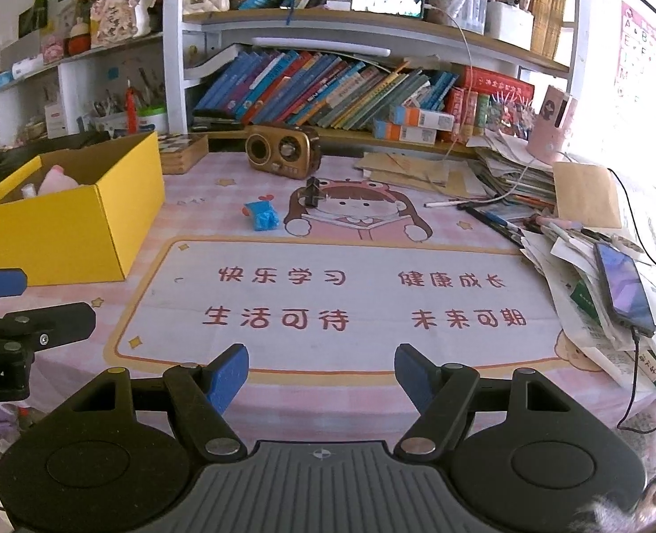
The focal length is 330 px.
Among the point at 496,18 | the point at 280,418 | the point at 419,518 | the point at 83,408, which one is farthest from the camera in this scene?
the point at 496,18

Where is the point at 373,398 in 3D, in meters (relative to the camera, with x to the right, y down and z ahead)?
(0.035, 0.101, 0.238)

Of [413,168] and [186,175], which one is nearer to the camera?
[186,175]

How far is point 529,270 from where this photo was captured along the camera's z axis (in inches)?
15.44

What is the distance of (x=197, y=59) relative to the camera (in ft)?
2.386

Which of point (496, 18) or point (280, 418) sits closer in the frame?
point (280, 418)

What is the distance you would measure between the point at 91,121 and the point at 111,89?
0.164m

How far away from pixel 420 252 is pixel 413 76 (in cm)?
51.1

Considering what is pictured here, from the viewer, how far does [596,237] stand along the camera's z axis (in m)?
0.425

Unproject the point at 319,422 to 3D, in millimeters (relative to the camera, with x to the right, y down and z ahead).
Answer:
(-6, 116, 228)

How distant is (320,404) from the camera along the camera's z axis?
23.3 cm

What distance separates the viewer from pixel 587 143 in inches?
24.79

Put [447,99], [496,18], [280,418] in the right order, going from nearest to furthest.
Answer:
[280,418] → [496,18] → [447,99]

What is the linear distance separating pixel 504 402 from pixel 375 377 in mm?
186

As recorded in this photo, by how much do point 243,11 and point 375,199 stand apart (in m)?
0.491

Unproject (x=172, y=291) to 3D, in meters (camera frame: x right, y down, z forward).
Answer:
(-0.160, 0.025, 0.317)

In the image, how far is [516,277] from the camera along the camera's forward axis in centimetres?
37.8

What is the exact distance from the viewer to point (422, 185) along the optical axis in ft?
1.910

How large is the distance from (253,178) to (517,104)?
25.79 inches

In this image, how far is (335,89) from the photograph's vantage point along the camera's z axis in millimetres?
694

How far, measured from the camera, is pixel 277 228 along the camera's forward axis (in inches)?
16.97

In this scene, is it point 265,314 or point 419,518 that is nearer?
point 419,518

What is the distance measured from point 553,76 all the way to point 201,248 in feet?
2.971
